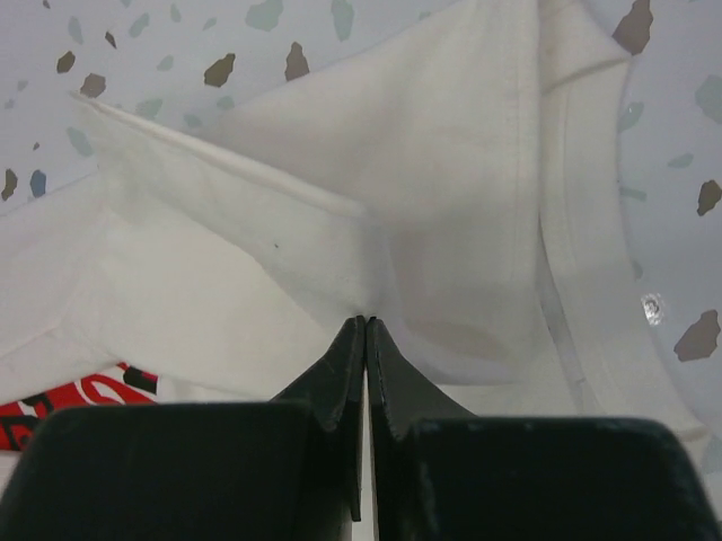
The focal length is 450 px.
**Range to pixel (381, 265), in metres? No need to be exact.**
Approx. 0.19 m.

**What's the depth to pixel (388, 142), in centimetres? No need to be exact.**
Approx. 19 cm.

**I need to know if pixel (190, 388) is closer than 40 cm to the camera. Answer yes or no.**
Yes.

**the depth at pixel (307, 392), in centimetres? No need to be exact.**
Approx. 8 cm.

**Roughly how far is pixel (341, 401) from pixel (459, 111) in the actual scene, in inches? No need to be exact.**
Approx. 6 in.

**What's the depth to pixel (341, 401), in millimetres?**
Approx. 80 mm.

